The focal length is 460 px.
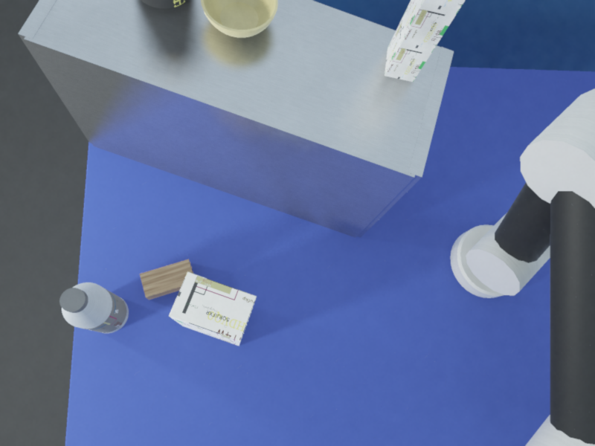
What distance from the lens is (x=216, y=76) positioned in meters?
0.569

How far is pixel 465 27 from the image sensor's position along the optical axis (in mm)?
1237

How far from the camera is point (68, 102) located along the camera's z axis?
26.82 inches

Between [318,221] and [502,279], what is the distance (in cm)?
31.4

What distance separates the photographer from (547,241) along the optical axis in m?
0.655

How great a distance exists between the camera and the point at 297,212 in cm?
81.1

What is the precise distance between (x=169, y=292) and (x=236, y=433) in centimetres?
24.5

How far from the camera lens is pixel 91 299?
60.4cm

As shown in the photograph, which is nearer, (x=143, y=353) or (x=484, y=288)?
(x=143, y=353)

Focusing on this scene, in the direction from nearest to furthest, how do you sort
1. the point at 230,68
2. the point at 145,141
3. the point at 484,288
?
the point at 230,68, the point at 145,141, the point at 484,288

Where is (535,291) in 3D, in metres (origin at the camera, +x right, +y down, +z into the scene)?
(0.437, 0.125, 0.853)

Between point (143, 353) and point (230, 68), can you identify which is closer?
point (230, 68)

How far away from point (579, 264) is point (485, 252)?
20.1 cm

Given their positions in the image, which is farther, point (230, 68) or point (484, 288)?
point (484, 288)

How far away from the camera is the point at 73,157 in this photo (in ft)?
5.845

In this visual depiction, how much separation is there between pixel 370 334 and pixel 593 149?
1.474 feet

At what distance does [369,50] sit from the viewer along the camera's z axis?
0.610 meters

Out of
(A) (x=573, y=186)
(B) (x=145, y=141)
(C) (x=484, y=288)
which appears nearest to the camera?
(A) (x=573, y=186)

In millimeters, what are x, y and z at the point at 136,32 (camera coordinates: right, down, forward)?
(-198, -235, 572)

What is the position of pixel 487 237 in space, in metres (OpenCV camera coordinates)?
(0.308, 0.024, 0.753)

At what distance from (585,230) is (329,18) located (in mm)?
408

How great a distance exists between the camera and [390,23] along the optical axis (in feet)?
3.949

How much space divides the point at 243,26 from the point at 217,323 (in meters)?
0.381
